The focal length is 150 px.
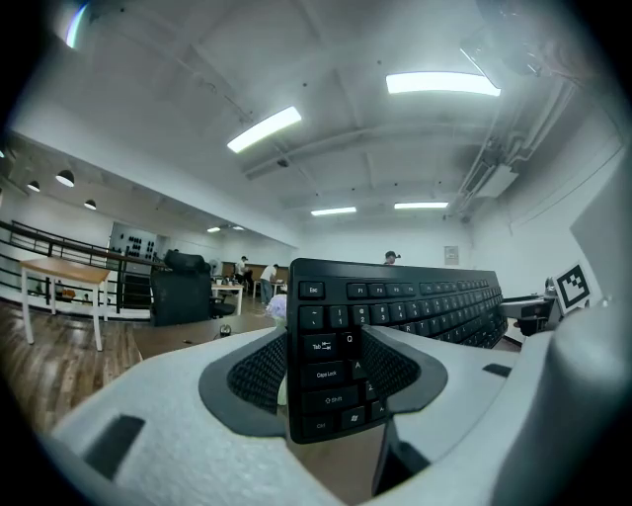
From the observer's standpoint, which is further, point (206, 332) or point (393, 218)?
point (393, 218)

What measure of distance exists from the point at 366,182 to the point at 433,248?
264.5 cm

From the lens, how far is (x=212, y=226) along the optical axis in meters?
6.055

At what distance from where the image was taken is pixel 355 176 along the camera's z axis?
3.152m

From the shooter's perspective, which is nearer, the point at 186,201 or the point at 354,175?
the point at 186,201

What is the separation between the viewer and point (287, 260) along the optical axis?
5.654 m

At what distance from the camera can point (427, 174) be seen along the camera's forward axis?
8.522ft

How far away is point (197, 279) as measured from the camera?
3.395ft

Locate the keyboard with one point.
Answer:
[416,302]

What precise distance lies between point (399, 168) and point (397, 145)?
58.9cm

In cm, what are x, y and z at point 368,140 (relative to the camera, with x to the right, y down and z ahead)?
(81.2, -189.9, 209.9)

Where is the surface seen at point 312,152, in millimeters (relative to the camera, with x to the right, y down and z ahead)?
(-150, -1937, 2545)

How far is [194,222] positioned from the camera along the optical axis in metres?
5.577

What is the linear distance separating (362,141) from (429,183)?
6.439 feet

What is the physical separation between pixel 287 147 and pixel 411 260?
420.2 cm

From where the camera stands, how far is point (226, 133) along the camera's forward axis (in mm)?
2129

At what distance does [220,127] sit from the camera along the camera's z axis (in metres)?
1.983

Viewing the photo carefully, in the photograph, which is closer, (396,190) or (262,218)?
(396,190)
